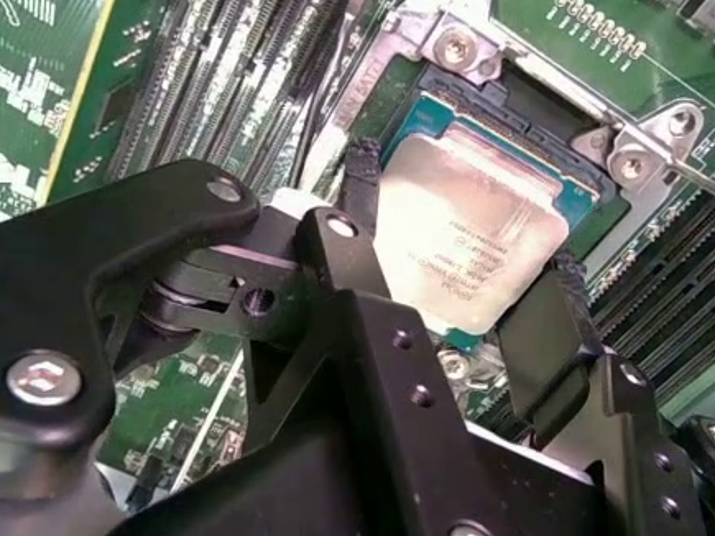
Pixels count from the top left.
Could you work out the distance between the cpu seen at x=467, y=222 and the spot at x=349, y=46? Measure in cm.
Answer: 4.5 centimetres
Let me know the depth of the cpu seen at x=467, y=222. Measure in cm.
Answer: 14.3 centimetres
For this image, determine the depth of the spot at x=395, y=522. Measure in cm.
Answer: 6.2 centimetres
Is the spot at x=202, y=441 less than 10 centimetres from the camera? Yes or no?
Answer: No
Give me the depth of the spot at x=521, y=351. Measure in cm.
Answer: 14.3 centimetres
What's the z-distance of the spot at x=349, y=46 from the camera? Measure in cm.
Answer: 13.8 centimetres
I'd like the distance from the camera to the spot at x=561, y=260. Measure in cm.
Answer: 14.9 centimetres
